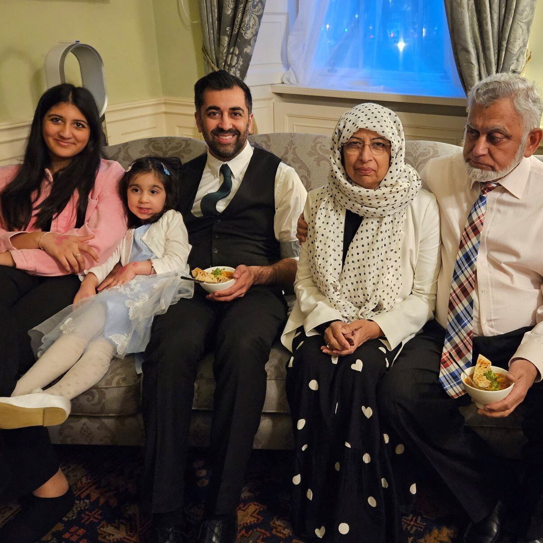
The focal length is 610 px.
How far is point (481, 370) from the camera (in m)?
1.46
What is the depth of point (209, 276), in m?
1.84
